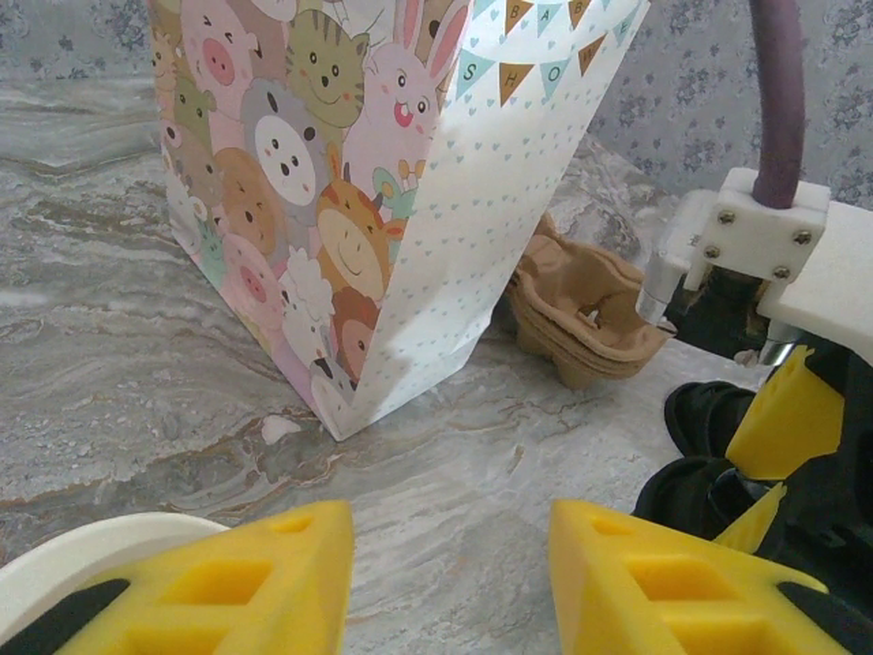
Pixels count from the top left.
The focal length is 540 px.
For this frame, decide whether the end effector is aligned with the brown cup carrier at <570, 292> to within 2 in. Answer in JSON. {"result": false}
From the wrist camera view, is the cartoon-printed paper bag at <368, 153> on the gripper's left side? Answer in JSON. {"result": true}
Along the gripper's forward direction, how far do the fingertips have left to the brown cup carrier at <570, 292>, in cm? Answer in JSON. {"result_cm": 33.3}
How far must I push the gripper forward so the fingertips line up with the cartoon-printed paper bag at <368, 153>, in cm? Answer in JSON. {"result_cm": 15.0}
